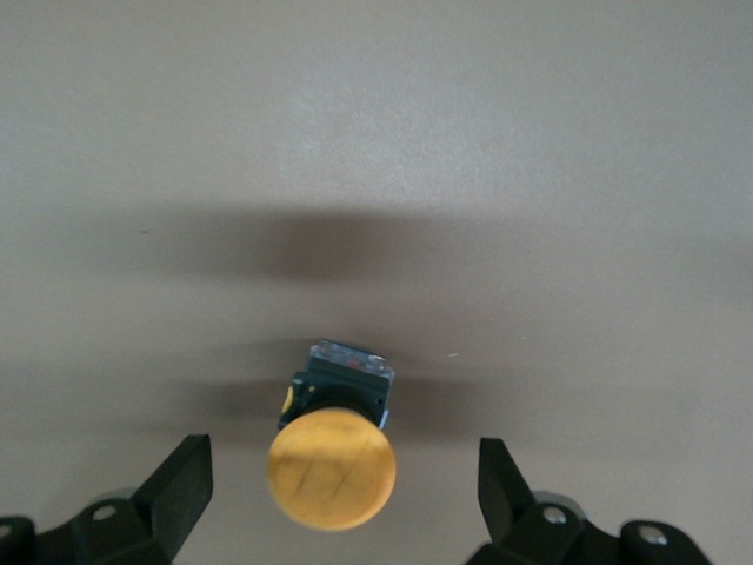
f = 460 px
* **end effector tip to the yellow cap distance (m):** 0.03
